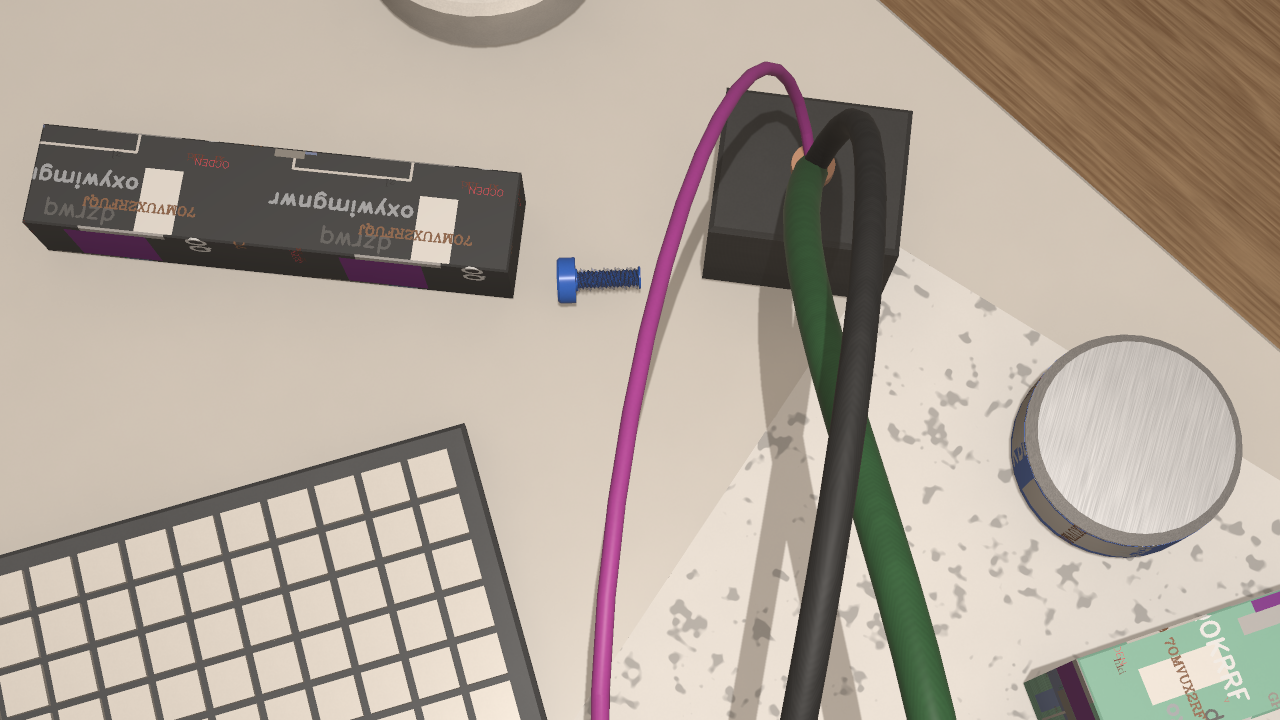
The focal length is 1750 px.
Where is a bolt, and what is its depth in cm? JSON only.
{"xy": [590, 279], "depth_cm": 72.0}
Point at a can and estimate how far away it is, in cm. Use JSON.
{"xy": [1126, 446], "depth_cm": 67.8}
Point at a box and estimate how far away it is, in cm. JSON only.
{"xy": [277, 210], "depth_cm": 70.3}
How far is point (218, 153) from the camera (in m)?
0.710
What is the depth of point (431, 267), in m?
0.701
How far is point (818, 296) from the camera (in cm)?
57.0
